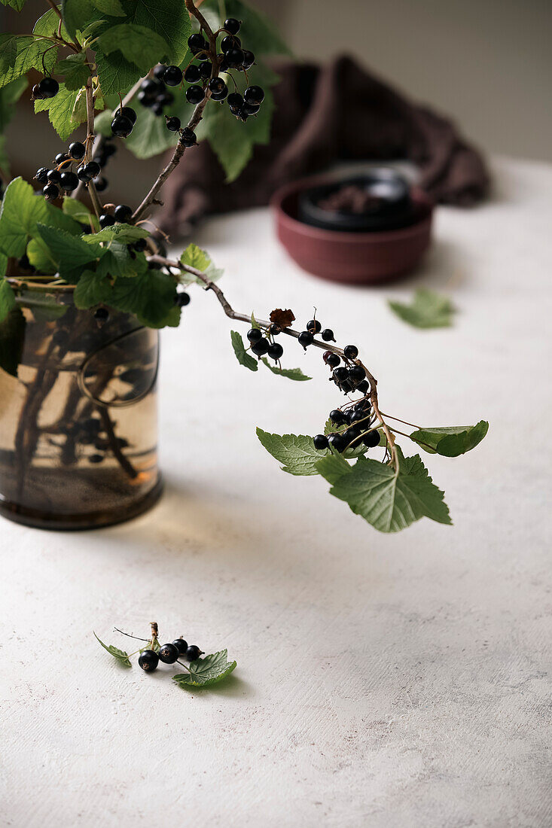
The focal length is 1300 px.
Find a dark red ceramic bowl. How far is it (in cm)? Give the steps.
Pixel: (352, 246)
Edge pixels: (277, 231), (425, 251)
Apparent size = sqrt((425 - 277)**2 + (251 - 231)**2) = 149 px
True size ~ 13.0 cm
Distance from the camera = focal length * true size / apparent size = 1300 * 13.0 / 149 = 113.4 cm
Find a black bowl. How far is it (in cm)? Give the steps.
Pixel: (376, 205)
Edge pixels: (297, 210), (411, 199)
Apparent size = sqrt((411 - 297)**2 + (210 - 199)**2) = 115 px
True size ~ 10.2 cm
Distance from the camera = focal length * true size / apparent size = 1300 * 10.2 / 115 = 115.3 cm
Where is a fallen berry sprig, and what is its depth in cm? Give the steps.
Pixel: (172, 656)
Edge pixels: (97, 639), (231, 671)
Apparent size = sqrt((231 - 97)**2 + (671 - 639)**2) = 138 px
True size ~ 8.2 cm
Distance from the camera = focal length * true size / apparent size = 1300 * 8.2 / 138 = 77.2 cm
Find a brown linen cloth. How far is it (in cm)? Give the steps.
Pixel: (328, 139)
Edge pixels: (174, 171), (452, 124)
Apparent size = sqrt((452 - 174)**2 + (171 - 124)**2) = 282 px
True size ~ 28.8 cm
Distance from the camera = focal length * true size / apparent size = 1300 * 28.8 / 282 = 132.8 cm
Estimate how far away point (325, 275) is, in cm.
114.9
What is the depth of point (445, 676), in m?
0.774
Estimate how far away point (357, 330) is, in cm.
108.4
